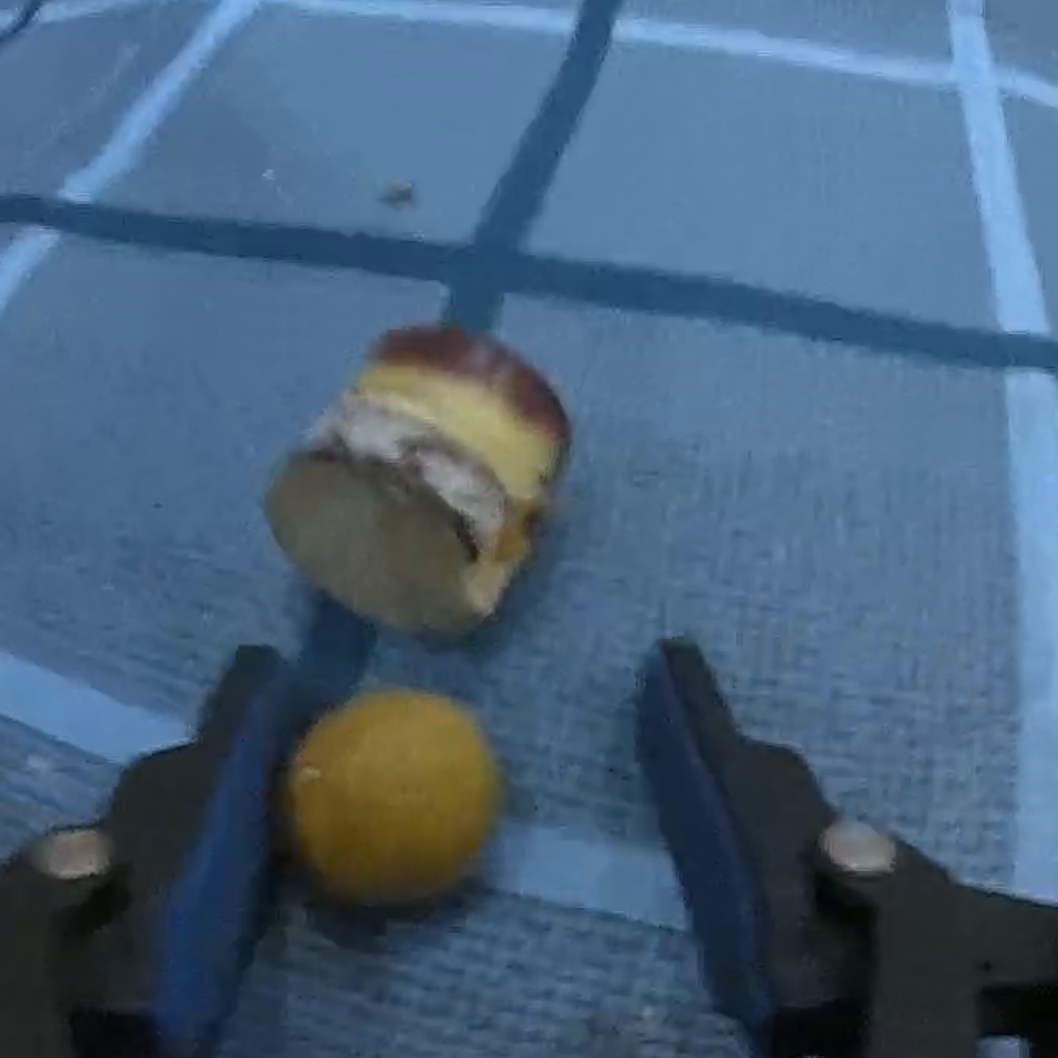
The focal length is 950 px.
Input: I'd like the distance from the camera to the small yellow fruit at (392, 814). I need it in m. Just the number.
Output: 0.099
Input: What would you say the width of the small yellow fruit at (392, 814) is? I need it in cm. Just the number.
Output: 2.6
